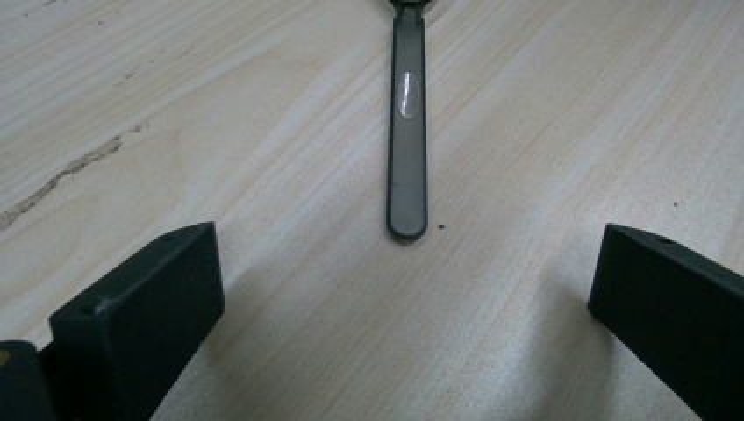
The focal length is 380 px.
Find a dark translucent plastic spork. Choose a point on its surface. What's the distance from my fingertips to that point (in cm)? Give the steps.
Where the fingertips would meet: at (406, 232), depth ≈ 11.2 cm
Dark translucent plastic spork: at (406, 211), depth ≈ 10.7 cm
Forward = object depth − fingertip depth = 10.7 − 11.2 = -0.5 cm
Right of the fingertips ≈ -0.1 cm
Down from the fingertips ≈ -0.6 cm
Distance = √(forward² + right² + down²) = √((-0.5)² + (-0.1)² + (-0.6)²) = 0.8 cm
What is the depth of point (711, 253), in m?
0.106
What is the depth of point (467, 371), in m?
0.093
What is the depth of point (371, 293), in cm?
10.1
